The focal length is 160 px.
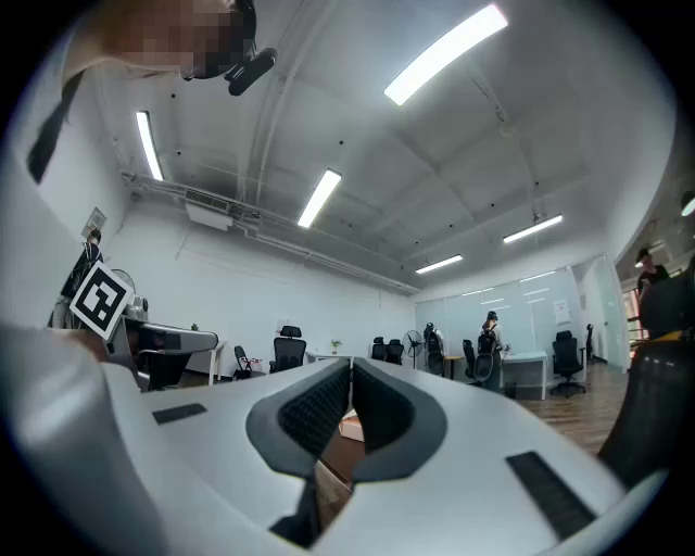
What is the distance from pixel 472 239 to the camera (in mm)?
3646

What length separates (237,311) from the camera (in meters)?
2.779

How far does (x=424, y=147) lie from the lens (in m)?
1.997

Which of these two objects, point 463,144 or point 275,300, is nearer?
point 463,144

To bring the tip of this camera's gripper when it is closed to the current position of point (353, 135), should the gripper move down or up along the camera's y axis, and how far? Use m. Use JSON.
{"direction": "up", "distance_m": 2.129}

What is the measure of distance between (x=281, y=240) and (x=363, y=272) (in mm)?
2014

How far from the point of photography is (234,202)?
7.890ft

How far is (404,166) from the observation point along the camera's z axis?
2375mm

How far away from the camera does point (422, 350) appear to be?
4.222 metres

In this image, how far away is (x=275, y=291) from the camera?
10.747 feet

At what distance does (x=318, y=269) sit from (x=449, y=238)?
3261mm

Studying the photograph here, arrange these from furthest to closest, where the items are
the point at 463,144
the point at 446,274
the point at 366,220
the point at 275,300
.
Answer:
1. the point at 446,274
2. the point at 366,220
3. the point at 275,300
4. the point at 463,144

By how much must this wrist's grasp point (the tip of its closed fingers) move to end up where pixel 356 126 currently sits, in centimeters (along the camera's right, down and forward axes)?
(8.6, -217.4, 169.0)

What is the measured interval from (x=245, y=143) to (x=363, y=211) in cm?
254.9

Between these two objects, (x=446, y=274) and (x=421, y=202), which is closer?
(x=421, y=202)

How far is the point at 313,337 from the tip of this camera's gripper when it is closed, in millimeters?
3641

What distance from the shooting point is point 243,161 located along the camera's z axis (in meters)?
1.935

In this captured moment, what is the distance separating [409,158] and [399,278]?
3.609m

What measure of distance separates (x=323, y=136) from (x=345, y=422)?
9.861 feet

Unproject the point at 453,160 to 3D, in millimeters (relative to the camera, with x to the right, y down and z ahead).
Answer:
(1693, -1963, 2101)

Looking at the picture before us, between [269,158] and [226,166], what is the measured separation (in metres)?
0.864

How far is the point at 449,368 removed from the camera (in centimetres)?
339.2

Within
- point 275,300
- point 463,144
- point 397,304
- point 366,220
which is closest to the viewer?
point 463,144

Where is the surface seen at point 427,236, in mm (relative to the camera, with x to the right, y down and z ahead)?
(2017, -1123, 4036)

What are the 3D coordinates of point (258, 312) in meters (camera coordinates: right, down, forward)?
(-1.839, 0.673, 2.992)

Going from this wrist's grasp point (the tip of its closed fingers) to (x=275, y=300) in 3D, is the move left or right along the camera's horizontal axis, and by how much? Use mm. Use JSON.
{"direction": "left", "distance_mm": 1573}
